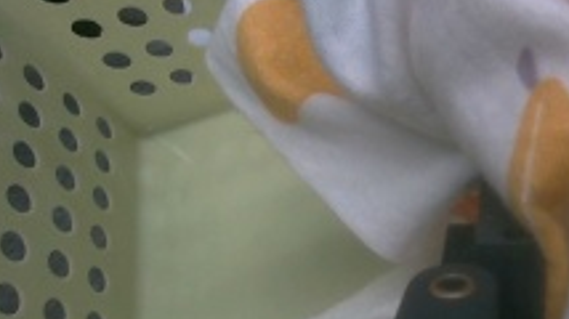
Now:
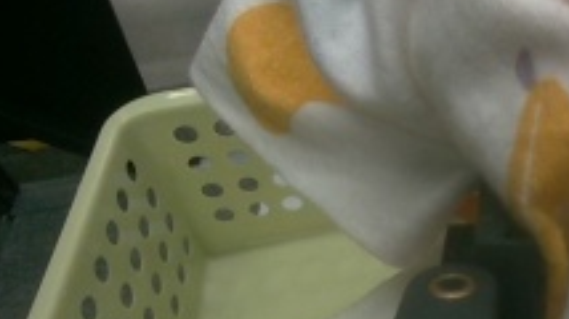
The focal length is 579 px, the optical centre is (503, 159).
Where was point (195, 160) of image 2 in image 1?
[81, 27]
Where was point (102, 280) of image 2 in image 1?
out of view
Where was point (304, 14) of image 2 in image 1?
moved
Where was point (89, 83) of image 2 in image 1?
out of view
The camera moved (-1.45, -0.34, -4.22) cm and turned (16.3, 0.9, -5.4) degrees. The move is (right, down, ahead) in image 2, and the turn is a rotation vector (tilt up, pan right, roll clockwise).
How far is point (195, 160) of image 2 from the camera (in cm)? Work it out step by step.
Same point in image 1: (81, 27)
Lens distortion: small
Corrected for the turn = (81, 27) rotated by (-16.3, -0.9, 5.4) degrees = (87, 155)
Shift in x = 87 - 195 = -108 px
Pixels from centre = 87 - 503 = -416 px
Depth = (focal length · move right - pixels from centre · move ahead) / shift = (579 · (-1.45) - (-416) · (-4.22)) / (-108) = (-839.55 - 1755.52) / (-108) = -2595.07 / (-108) = 24.0 cm
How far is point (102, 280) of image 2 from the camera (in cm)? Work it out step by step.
Same point in image 1: out of view, so can't triangulate
Depth by eye ≈ 18.4 cm
